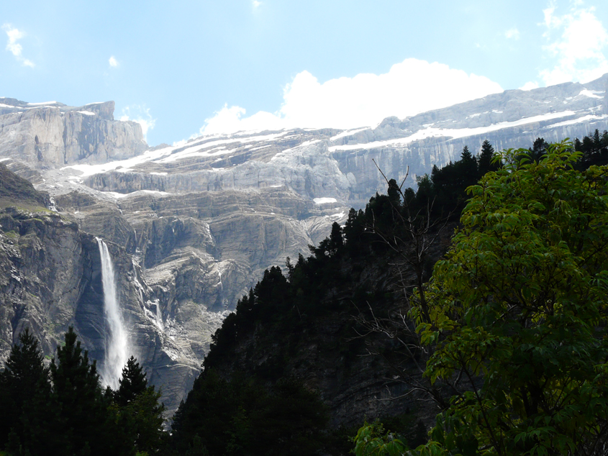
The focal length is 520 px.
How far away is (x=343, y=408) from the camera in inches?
2251

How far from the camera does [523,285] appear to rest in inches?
293

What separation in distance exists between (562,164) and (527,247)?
243 centimetres

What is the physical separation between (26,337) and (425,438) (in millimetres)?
29721

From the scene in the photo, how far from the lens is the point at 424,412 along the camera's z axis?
5110 cm

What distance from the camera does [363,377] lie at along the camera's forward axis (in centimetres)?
5898

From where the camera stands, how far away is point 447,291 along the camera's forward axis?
8.42 m

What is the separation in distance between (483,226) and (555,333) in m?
2.39

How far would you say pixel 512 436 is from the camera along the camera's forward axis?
6.84 metres

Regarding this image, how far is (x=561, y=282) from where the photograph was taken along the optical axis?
745 cm

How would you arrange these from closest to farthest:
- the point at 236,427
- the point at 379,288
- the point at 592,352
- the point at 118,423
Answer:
the point at 592,352 < the point at 118,423 < the point at 236,427 < the point at 379,288

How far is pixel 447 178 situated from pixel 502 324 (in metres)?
66.4

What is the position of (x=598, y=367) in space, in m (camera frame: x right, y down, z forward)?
(3.55, 1.69, 6.20)

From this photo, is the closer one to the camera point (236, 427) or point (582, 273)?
point (582, 273)

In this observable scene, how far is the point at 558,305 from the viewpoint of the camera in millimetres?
7860

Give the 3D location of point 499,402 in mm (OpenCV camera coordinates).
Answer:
(2652, 2365, 6972)

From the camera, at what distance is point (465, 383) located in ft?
159

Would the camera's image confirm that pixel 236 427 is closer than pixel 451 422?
No

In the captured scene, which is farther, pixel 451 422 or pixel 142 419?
pixel 142 419

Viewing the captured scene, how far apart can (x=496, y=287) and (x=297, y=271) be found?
68.4 meters

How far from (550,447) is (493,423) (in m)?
0.73

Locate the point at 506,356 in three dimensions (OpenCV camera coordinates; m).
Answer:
(2.61, 1.66, 6.64)

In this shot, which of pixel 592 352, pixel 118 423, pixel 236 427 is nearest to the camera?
pixel 592 352
